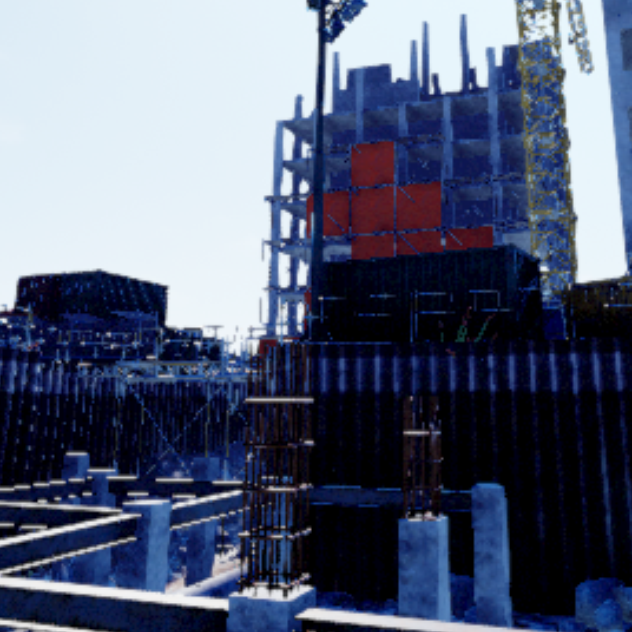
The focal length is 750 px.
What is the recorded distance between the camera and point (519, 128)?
68289 mm

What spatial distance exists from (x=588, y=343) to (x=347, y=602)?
8.43 metres

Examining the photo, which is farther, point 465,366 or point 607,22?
point 607,22

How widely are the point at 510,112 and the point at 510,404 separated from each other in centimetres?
5145

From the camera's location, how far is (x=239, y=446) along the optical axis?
142ft

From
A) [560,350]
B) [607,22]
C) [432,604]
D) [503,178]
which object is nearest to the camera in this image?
[432,604]

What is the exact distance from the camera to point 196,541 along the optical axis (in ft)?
81.3

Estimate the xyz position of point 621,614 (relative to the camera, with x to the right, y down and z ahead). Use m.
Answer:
(6.35, 5.93, 16.42)

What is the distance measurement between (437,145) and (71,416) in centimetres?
4068

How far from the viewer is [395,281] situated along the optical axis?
21847 millimetres

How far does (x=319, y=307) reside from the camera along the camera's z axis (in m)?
21.9

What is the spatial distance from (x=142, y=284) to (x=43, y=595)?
3674 centimetres

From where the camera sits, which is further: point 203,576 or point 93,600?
point 203,576

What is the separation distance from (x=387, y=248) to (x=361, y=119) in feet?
42.2

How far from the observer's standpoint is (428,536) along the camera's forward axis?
11.8 meters

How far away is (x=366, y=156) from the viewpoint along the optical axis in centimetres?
6229

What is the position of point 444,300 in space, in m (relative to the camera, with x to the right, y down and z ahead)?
(3.63, -0.58, 20.97)

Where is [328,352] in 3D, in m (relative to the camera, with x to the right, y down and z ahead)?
(0.43, 0.79, 20.88)

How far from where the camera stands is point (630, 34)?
114 ft

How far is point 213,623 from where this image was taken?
25.6ft

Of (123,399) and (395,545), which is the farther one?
(123,399)

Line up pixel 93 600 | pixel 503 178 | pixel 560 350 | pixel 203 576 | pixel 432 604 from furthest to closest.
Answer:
1. pixel 503 178
2. pixel 203 576
3. pixel 560 350
4. pixel 432 604
5. pixel 93 600

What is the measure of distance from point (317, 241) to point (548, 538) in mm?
9810
